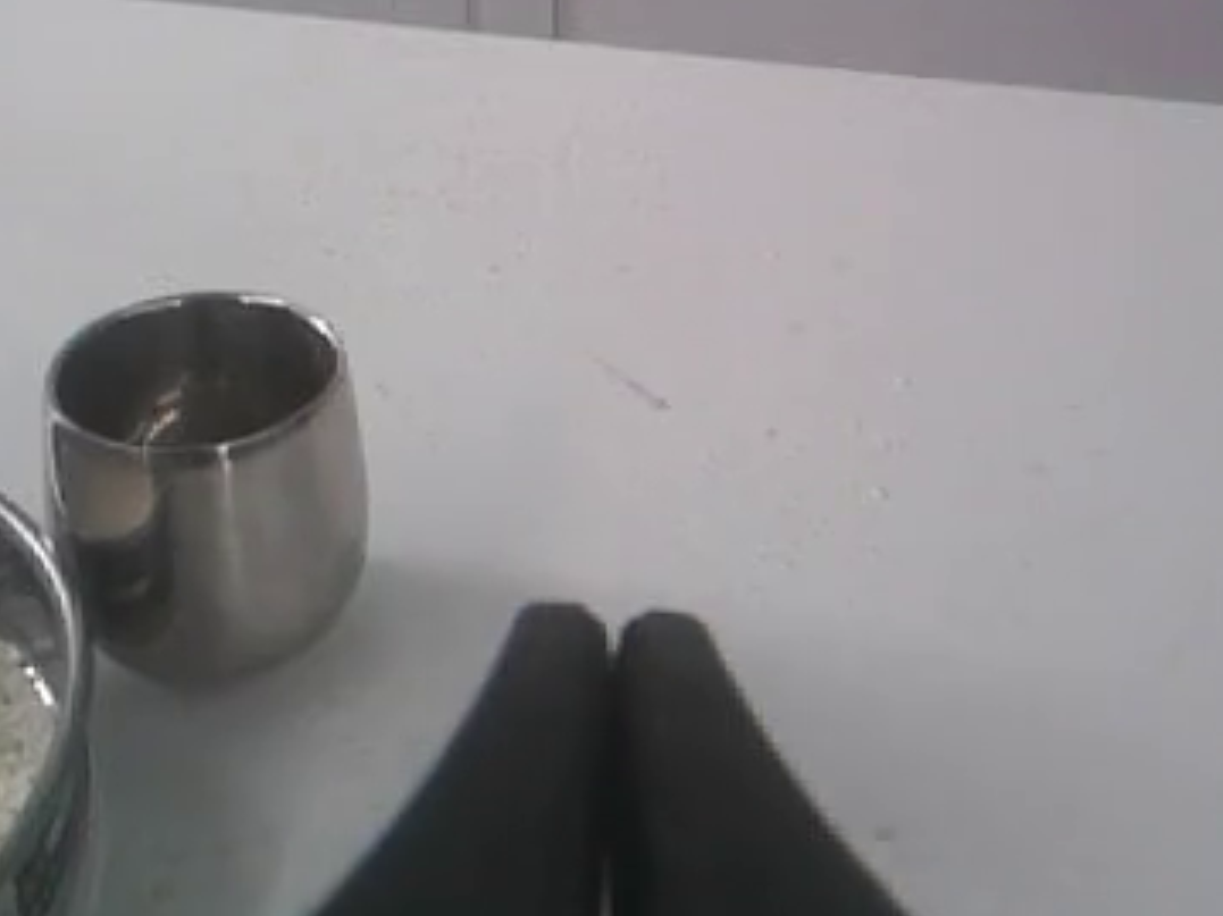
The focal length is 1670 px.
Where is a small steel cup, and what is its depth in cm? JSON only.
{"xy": [209, 481], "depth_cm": 38.3}
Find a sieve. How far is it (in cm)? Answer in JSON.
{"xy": [18, 846], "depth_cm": 31.1}
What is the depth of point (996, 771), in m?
0.410
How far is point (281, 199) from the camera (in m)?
0.649
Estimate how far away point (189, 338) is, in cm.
43.3
